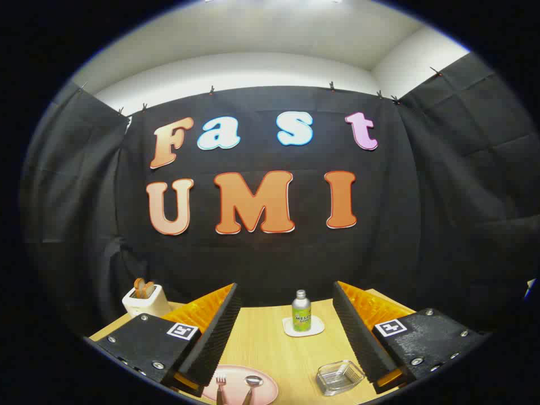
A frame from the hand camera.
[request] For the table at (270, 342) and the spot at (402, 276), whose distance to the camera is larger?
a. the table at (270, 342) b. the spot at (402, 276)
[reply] b. the spot at (402, 276)
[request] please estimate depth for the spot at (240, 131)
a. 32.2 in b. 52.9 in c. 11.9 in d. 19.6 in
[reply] a. 32.2 in
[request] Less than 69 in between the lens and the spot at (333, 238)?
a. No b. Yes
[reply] b. Yes
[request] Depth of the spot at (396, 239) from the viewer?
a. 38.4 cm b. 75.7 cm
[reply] b. 75.7 cm
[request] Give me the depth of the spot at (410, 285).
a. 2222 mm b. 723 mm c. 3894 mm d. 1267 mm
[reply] b. 723 mm
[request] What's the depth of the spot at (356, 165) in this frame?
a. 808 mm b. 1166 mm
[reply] a. 808 mm
